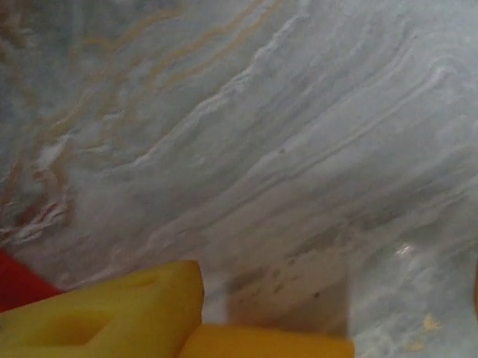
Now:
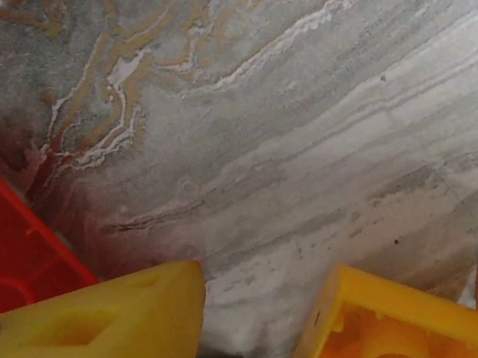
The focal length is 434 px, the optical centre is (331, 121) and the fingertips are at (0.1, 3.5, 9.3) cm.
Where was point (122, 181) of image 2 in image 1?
[60, 251]
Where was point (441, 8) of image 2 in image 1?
[325, 87]
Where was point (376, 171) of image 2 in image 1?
[288, 233]
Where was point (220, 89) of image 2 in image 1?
[138, 167]
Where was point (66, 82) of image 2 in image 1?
[0, 166]
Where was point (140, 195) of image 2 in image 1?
[78, 263]
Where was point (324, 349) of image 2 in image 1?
out of view
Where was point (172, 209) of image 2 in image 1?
[108, 275]
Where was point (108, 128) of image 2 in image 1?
[42, 205]
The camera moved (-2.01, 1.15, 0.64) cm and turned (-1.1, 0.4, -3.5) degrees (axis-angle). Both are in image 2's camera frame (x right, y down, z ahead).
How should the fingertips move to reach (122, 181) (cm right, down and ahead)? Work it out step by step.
Match in image 1: (60, 251)
Lens distortion: small
With the camera's turn undone = (60, 251) rotated by (1.1, -0.4, 3.5) degrees = (50, 226)
Disparity in x = 50 - 122 = -72 px
Pixels from centre = 50 - 331 = -281 px
Depth = (focal length · move right - pixels from centre · move ahead) / disparity = (434 · (-2.01) - (-281) · 0.64) / (-72) = (-872.34 - (-179.84)) / (-72) = -692.5 / (-72) = 9.6 cm
Right of the camera = (x - centre x) · depth / focal length = (122 - 331) · 9.6 / 434 = -4.6 cm
Down from the camera = (y - centre y) · depth / focal length = (181 - 121) · 9.6 / 434 = 1.3 cm
From the fingertips = (right, down, depth) - fingertips = (-4.6, 1.3, 9.6) - (0.1, 3.5, 9.3) = (-4.7, -2.2, 0.3) cm
Between the fingers? no
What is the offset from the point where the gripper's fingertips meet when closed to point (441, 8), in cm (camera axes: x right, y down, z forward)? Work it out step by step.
Match in image 1: (325, 87)
Lens distortion: small
With the camera's turn undone = (325, 87) rotated by (1.1, -0.4, 3.5) degrees = (324, 78)
Disparity in x = 324 - 441 = -117 px
Pixels from centre = 324 - 331 = -7 px
Depth = (focal length · move right - pixels from centre · move ahead) / disparity = (434 · (-2.01) - (-7) · 0.64) / (-117) = (-872.34 - (-4.48)) / (-117) = -867.86 / (-117) = 7.4 cm
Right of the camera = (x - centre x) · depth / focal length = (441 - 331) · 7.4 / 434 = 1.9 cm
Down from the camera = (y - centre y) · depth / focal length = (8 - 121) · 7.4 / 434 = -1.9 cm
From the fingertips = (right, down, depth) - fingertips = (1.9, -1.9, 7.4) - (0.1, 3.5, 9.3) = (1.8, -5.4, -1.9) cm
Between the fingers? no
